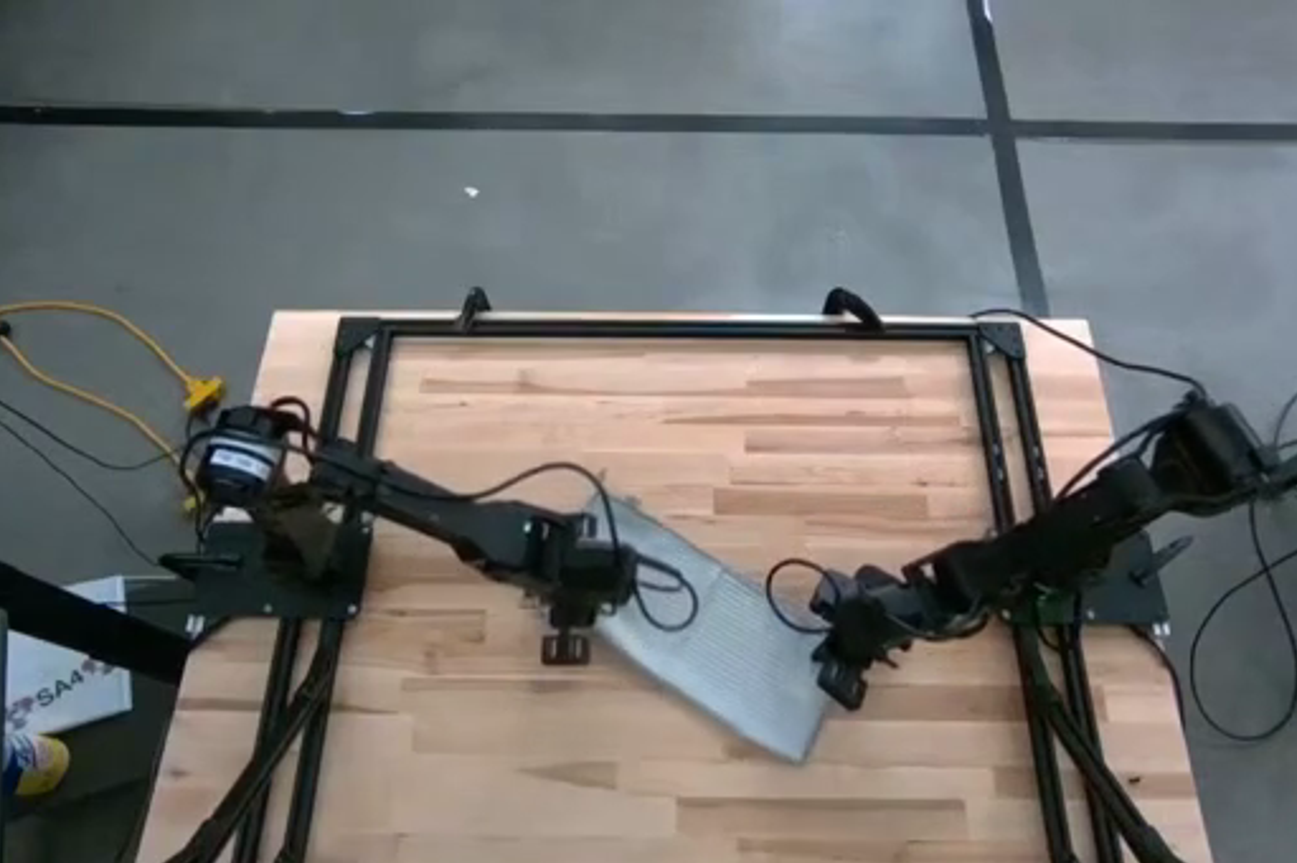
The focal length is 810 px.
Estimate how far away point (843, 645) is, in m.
0.924
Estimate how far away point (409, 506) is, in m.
0.723
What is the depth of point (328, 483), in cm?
67.7
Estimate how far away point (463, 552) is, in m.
0.788
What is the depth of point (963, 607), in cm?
80.6
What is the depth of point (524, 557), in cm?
79.7
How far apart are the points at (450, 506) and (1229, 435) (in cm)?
68.5
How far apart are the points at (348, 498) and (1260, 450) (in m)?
0.768
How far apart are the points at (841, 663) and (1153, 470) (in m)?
0.366
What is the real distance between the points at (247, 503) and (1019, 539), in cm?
69.6
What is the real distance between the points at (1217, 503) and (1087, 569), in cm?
23.2
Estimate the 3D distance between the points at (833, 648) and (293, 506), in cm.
59.9
